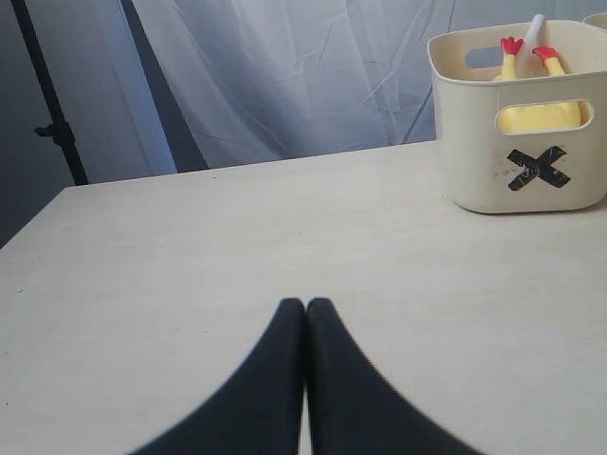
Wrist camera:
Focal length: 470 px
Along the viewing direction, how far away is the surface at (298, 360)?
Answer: Approximately 8.7 cm.
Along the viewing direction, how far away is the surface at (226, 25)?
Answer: Approximately 80.2 cm.
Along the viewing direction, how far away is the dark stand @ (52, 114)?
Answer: Approximately 78.9 cm.
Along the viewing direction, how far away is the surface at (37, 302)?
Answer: Approximately 47.4 cm.
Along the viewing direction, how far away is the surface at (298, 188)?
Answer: Approximately 60.9 cm.
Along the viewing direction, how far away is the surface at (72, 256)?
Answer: Approximately 54.3 cm.
